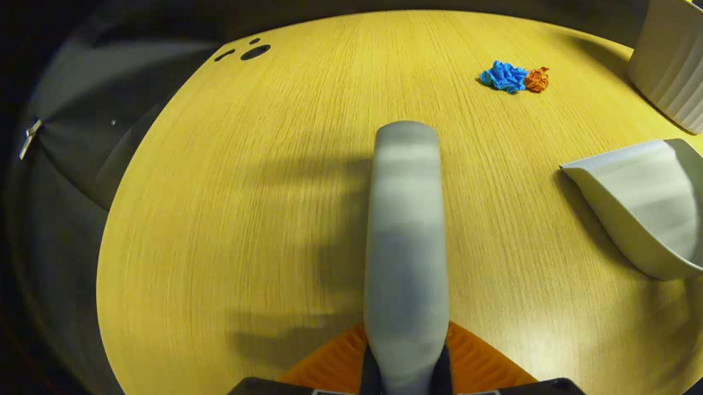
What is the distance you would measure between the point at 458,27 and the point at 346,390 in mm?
464

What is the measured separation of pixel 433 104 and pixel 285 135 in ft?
0.451

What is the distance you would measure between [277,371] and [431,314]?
120 mm

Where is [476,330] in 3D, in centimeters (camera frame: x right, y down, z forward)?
(7.0, 9.0, 12.8)

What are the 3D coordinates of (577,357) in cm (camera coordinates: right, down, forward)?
(14.0, 12.1, 9.5)

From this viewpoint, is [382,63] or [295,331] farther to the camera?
[382,63]

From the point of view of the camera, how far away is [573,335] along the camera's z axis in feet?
0.346

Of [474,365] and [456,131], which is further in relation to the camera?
[456,131]

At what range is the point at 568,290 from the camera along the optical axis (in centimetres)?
12.2

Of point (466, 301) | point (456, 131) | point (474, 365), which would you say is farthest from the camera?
point (456, 131)

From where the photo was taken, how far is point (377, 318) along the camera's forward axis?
0.331 feet

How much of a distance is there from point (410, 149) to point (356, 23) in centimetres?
35.6

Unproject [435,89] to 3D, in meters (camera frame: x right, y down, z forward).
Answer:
(0.077, -0.120, 0.231)

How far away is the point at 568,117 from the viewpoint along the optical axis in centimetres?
18.9

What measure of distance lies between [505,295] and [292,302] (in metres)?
0.135

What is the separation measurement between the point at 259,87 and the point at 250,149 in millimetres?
118

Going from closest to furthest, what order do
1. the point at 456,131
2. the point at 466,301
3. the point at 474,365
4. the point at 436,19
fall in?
the point at 474,365
the point at 466,301
the point at 456,131
the point at 436,19

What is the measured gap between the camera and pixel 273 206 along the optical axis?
7.79 inches

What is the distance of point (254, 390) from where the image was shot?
2.54 inches

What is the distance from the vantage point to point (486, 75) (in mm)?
222

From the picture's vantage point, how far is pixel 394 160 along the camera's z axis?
0.449 ft

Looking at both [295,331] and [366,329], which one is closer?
[366,329]

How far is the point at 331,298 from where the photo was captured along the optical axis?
0.511 feet
